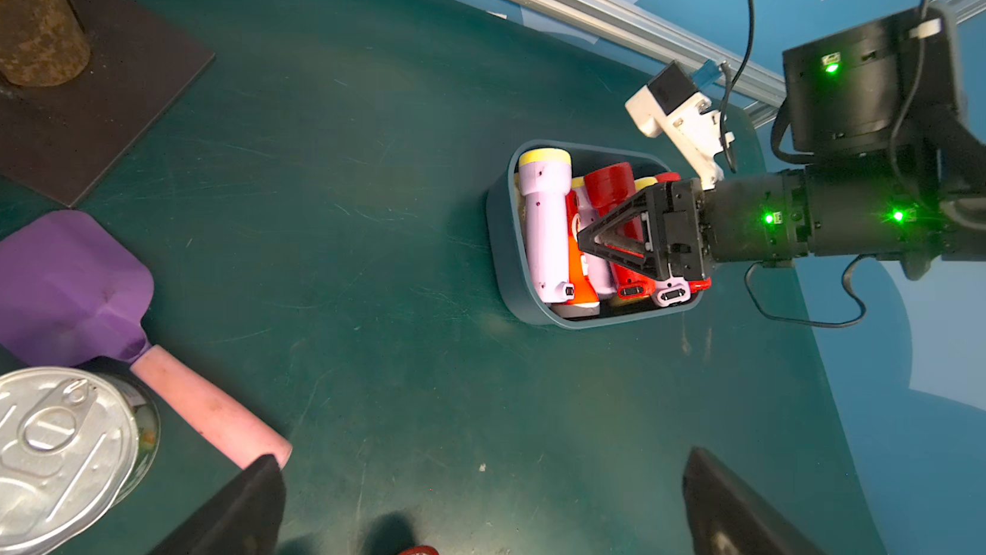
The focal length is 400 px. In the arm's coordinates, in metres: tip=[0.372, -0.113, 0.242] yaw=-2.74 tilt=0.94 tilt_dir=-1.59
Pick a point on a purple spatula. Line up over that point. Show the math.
Purple spatula: pixel (55, 291)
Going straight down, the gripper lands at: (327, 407)
Error right in the picture: about -0.155 m
Error up in the picture: about 0.060 m
Picture right, in the arm's axes = (cos(yaw), sin(yaw)) = (cos(-2.74), sin(-2.74)) = (-0.920, -0.391)
Picture up, in the arm's axes = (-sin(yaw), cos(yaw)) = (0.391, -0.920)
Move = error right * picture right + error up * picture up = -0.155 * (-0.920, -0.391) + 0.060 * (0.391, -0.920) = (0.166, 0.005) m
Goal = tip + move = (0.372, -0.113) + (0.166, 0.005) = (0.538, -0.108) m
Distance to move = sqrt(0.166^2 + 0.005^2) = 0.166 m
Lined up before the move (within 0.02 m)? 0.166 >= 0.02, so no
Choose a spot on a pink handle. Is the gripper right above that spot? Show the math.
Pink handle: pixel (237, 432)
Going straight down, the gripper lands at: (327, 407)
Error right in the picture: about -0.054 m
Error up in the picture: about -0.011 m
Picture right, in the arm's axes = (cos(yaw), sin(yaw)) = (cos(-2.74), sin(-2.74)) = (-0.920, -0.391)
Picture up, in the arm's axes = (-sin(yaw), cos(yaw)) = (0.391, -0.920)
Move = error right * picture right + error up * picture up = -0.054 * (-0.920, -0.391) + (-0.011) * (0.391, -0.920) = (0.045, 0.031) m
Goal = tip + move = (0.372, -0.113) + (0.045, 0.031) = (0.417, -0.082) m
Distance to move = sqrt(0.045^2 + 0.031^2) = 0.055 m
Lined up (within 0.02 m)? 0.055 >= 0.02, so no
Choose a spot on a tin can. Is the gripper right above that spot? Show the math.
Tin can: pixel (27, 458)
Going straight down, the gripper lands at: (327, 407)
Error right in the picture: about -0.133 m
Error up in the picture: about -0.014 m
Picture right, in the arm's axes = (cos(yaw), sin(yaw)) = (cos(-2.74), sin(-2.74)) = (-0.920, -0.391)
Picture up, in the arm's axes = (-sin(yaw), cos(yaw)) = (0.391, -0.920)
Move = error right * picture right + error up * picture up = -0.133 * (-0.920, -0.391) + (-0.014) * (0.391, -0.920) = (0.117, 0.065) m
Goal = tip + move = (0.372, -0.113) + (0.117, 0.065) = (0.489, -0.048) m
Distance to move = sqrt(0.117^2 + 0.065^2) = 0.134 m
Lined up (within 0.02 m)? 0.134 >= 0.02, so no
